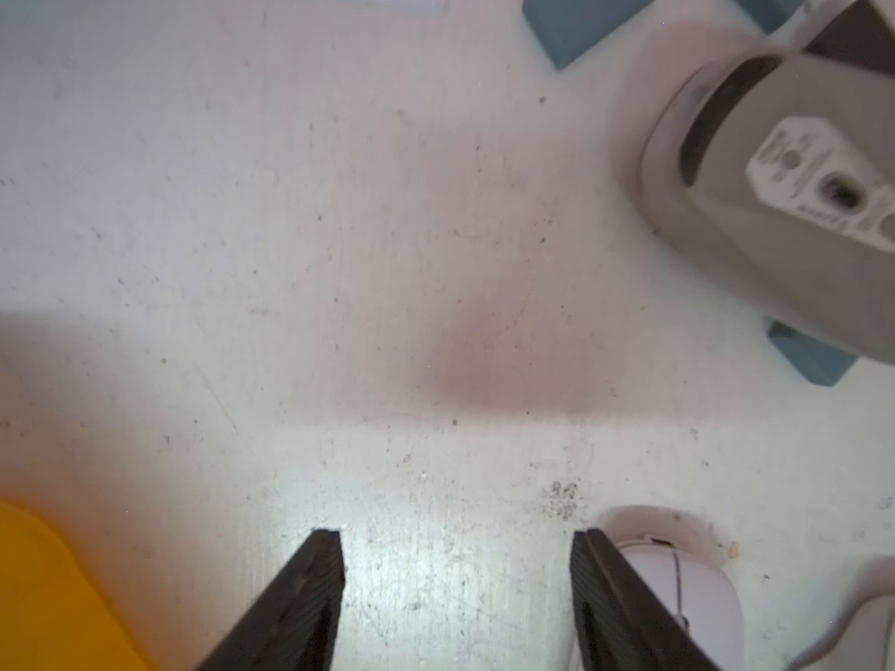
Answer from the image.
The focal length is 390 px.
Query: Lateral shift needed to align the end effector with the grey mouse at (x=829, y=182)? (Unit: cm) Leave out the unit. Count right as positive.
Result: +10.7
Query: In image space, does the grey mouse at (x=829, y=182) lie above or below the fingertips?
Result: above
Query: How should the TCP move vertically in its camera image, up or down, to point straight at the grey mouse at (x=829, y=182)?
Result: up
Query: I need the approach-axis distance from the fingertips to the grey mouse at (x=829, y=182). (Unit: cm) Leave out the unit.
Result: 5.9
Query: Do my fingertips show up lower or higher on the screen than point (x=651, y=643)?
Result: higher
